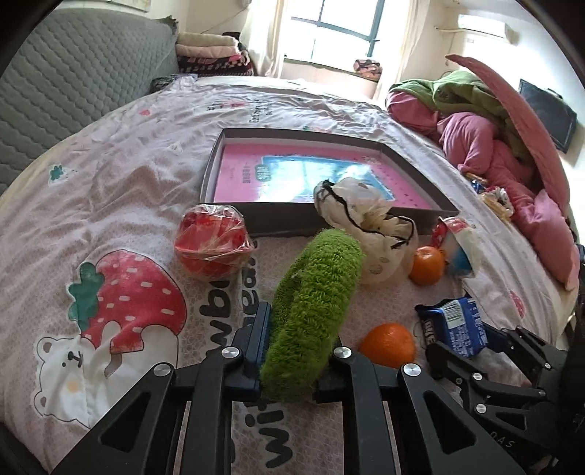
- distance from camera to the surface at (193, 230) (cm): 11.9
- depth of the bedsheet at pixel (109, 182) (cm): 22.1
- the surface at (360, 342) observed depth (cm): 14.3
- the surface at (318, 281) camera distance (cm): 7.2
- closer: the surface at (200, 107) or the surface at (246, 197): surface at (246, 197)
